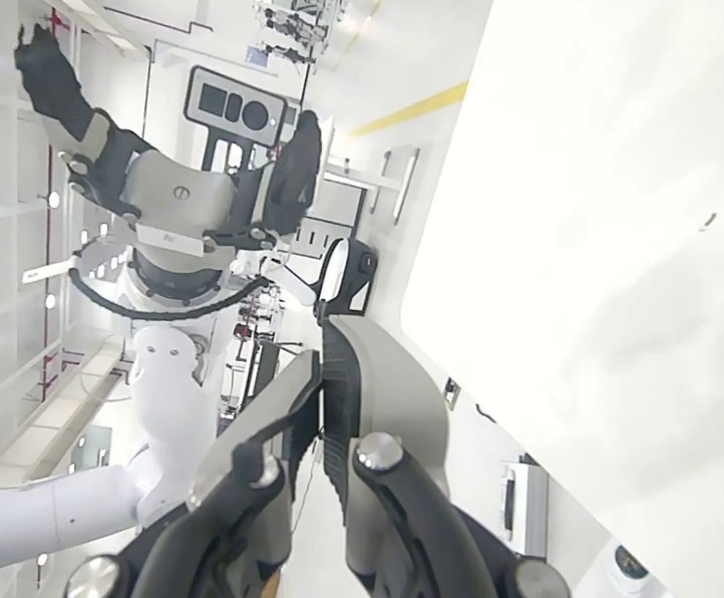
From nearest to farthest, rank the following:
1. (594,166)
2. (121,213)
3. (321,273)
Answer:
1. (121,213)
2. (594,166)
3. (321,273)

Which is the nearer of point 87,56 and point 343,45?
point 343,45

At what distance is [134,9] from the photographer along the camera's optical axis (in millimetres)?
7066

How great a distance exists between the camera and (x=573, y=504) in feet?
3.730

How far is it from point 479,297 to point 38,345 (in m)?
8.038

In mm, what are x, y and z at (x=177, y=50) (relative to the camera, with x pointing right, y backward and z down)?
(-3001, -7340, -3920)

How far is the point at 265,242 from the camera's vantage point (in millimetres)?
260

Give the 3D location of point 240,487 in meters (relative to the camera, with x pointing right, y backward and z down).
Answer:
(-0.024, -0.082, 0.037)

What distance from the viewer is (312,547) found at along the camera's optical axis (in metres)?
3.336

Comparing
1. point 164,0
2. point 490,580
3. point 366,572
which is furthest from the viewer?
point 164,0

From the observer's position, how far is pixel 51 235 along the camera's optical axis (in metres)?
6.724

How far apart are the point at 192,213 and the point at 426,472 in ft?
0.706

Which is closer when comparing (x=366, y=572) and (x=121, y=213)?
(x=366, y=572)

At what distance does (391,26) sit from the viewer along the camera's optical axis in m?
4.175

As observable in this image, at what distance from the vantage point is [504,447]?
1495 millimetres

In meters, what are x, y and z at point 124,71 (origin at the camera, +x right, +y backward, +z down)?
(-3.918, -7.356, -3.653)

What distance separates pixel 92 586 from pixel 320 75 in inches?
303.43

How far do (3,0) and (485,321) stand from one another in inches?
304.98

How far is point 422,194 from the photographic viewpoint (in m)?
2.757

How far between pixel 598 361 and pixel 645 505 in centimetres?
10.5

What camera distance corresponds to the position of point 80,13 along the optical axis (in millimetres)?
6626

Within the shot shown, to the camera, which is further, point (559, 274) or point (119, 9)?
point (119, 9)

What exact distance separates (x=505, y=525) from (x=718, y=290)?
46.60 inches
